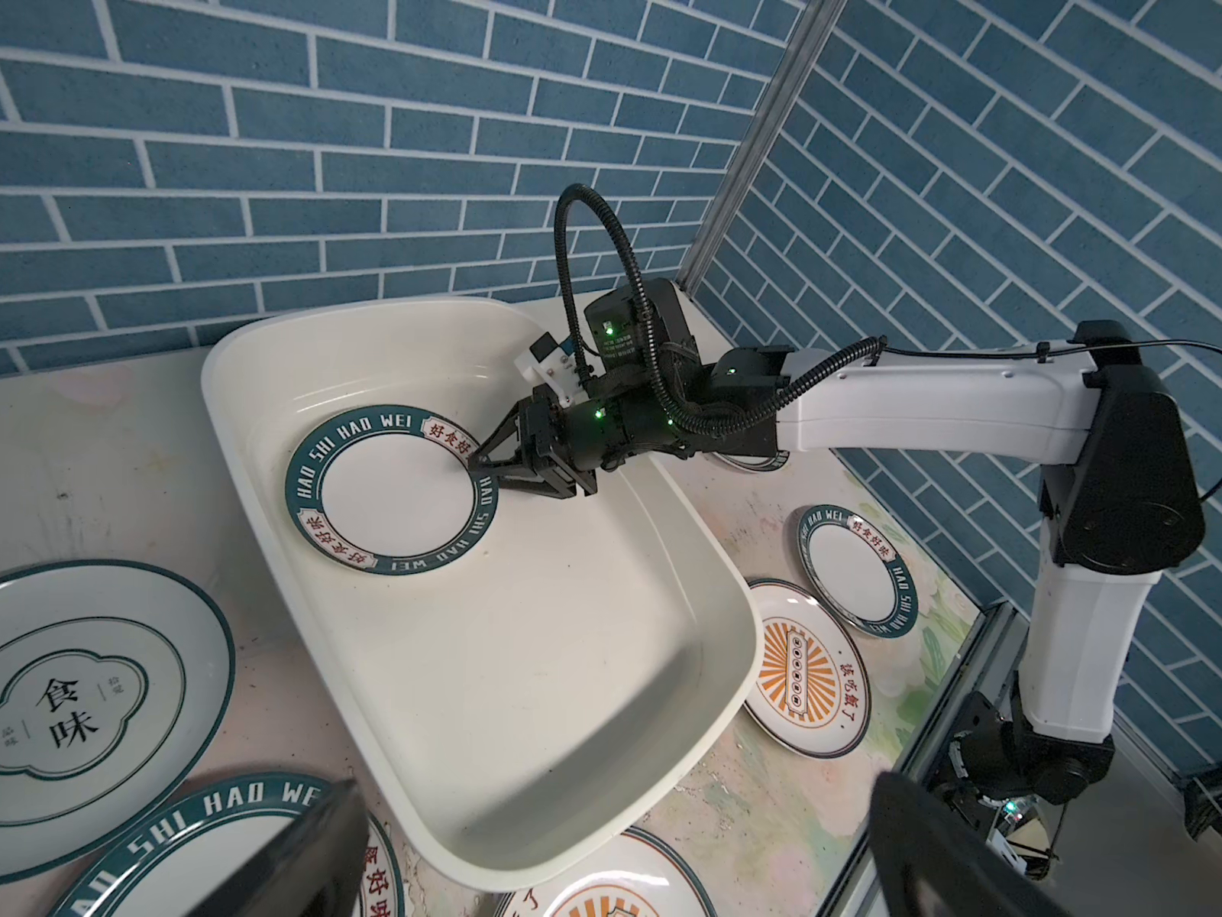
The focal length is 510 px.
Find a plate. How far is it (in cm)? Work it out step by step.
Location: (67, 676)
Endpoints: (68, 562), (68, 860)
Span in pixels = 860 - 562 = 298 px
True span: about 17.5 cm
Depth = focal length * true span / span in pixels = 510 * 17.5 / 298 = 29.9 cm
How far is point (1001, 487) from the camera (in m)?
0.73
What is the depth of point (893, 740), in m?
0.56
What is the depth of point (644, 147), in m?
0.70
